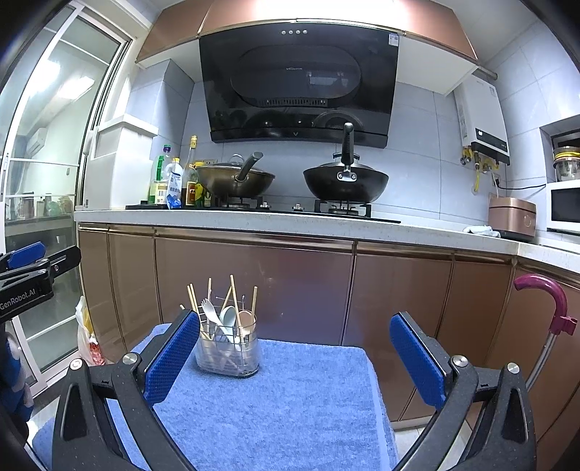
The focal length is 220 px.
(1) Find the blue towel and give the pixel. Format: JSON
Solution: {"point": [290, 398]}
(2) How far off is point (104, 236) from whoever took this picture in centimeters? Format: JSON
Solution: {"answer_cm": 59.4}
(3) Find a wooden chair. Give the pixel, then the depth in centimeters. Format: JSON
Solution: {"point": null, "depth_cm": null}
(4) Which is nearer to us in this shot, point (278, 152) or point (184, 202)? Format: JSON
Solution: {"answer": "point (184, 202)"}
